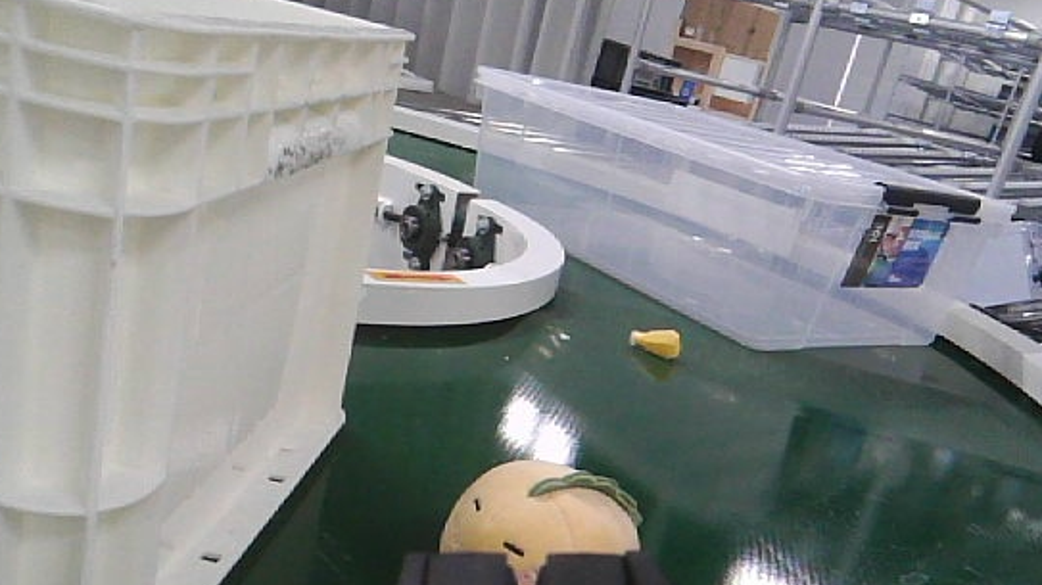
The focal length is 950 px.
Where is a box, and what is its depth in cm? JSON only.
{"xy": [757, 229], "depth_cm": 90.6}
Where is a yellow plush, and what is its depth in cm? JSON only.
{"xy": [530, 511], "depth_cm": 36.4}
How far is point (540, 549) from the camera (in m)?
0.354
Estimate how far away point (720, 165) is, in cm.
92.6
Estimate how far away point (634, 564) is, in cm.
10.8
